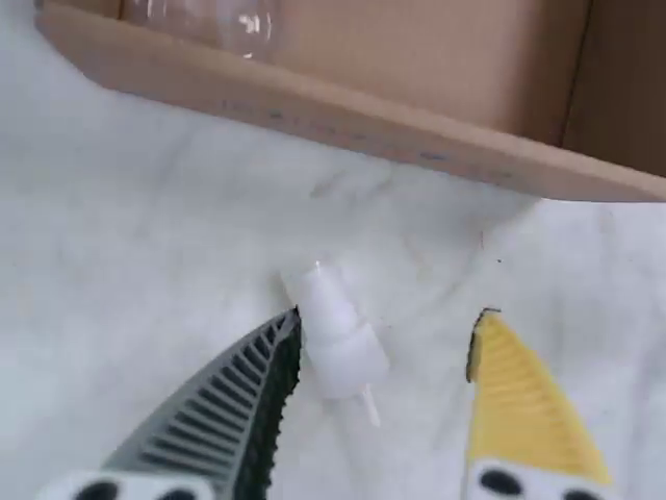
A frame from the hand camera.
**Question:** From the camera's viewpoint, is point (327, 303) closer in than point (648, 482)?
Options: Yes | No
**Answer:** Yes

**Question:** what's the real distance point (293, 249) to point (205, 449)
Options: 8.6 cm | 4.5 cm
**Answer:** 8.6 cm

**Question:** How far does point (293, 249) lie from the point of view of this shot?
Options: 27.4 cm | 46.3 cm | 16.2 cm
**Answer:** 16.2 cm

**Question:** How far into the scene is point (453, 191), counting from the camera?
Options: 31.7 cm | 17.6 cm
**Answer:** 17.6 cm

**Question:** In terms of distance to the camera, which is greater: point (441, 53) or point (205, 449)?
Options: point (205, 449) | point (441, 53)
**Answer:** point (441, 53)

